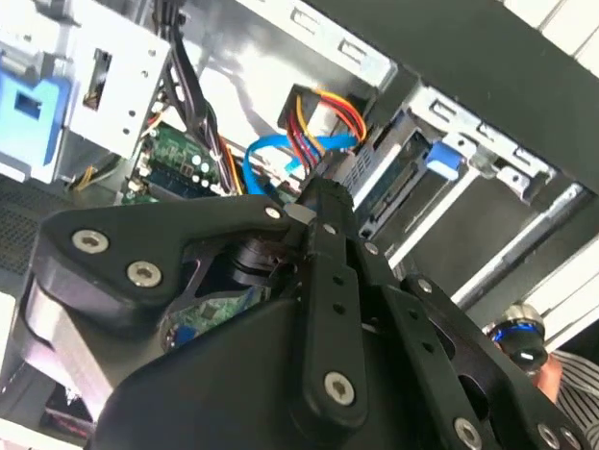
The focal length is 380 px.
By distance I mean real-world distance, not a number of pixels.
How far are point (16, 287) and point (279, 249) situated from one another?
9.48 inches

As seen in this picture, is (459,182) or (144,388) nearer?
(144,388)

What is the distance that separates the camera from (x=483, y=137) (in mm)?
169

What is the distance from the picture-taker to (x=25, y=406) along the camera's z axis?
1.079 ft

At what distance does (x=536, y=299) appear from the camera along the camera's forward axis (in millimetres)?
437

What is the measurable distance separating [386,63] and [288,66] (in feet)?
0.59

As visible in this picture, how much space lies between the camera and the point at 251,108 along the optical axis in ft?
1.10

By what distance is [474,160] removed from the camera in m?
0.19

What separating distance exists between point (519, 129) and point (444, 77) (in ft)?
0.14

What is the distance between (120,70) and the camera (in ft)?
0.55

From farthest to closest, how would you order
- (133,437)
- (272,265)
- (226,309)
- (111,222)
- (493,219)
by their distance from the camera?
1. (226,309)
2. (493,219)
3. (272,265)
4. (111,222)
5. (133,437)

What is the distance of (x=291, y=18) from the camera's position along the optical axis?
14.8cm

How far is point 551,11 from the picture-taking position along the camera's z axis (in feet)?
0.95

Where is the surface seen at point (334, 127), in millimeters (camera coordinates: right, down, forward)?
(31, -86, 338)

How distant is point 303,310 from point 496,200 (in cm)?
21.5

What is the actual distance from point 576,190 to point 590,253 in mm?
287

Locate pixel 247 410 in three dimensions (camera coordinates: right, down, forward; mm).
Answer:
(-8, 29, 60)

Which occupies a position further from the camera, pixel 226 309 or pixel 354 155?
pixel 226 309

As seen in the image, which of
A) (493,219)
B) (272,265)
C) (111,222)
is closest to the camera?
(111,222)

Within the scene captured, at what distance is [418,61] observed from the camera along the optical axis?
0.15 m

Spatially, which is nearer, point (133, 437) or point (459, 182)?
point (133, 437)

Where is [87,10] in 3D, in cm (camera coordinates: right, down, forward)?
(-8.7, -8.9, 15.5)

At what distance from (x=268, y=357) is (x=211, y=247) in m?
0.04
